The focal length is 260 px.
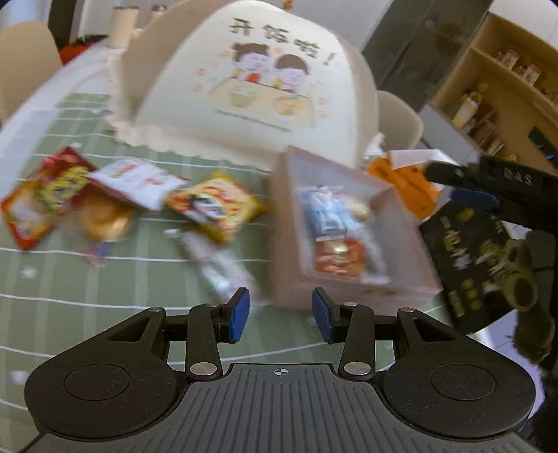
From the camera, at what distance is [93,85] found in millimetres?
366

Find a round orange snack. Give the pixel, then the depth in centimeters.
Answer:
[103, 218], 20.9 centimeters

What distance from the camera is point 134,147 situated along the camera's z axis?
0.30 meters

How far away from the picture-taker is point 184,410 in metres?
0.04

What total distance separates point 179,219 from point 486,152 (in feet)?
4.80

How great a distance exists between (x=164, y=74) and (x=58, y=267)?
0.954 feet

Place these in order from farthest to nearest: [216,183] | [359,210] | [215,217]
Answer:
[359,210] > [216,183] > [215,217]

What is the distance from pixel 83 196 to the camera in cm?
21.1

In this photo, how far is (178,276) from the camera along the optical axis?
0.760 ft

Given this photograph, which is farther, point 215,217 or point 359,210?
point 359,210

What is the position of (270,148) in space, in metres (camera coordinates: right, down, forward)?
(-0.013, -0.124, 0.378)

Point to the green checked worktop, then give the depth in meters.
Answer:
(105, 279), 0.195 meters

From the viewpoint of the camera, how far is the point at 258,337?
0.23m

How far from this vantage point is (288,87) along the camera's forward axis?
0.35 metres

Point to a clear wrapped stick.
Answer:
[220, 268]

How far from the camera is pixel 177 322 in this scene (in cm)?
8.5

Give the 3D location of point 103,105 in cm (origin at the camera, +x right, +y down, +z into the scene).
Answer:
(-30.5, -21.8, 33.7)

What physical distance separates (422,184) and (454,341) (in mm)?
456

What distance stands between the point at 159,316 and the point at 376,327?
8.0 centimetres

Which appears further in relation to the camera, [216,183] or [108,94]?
[108,94]
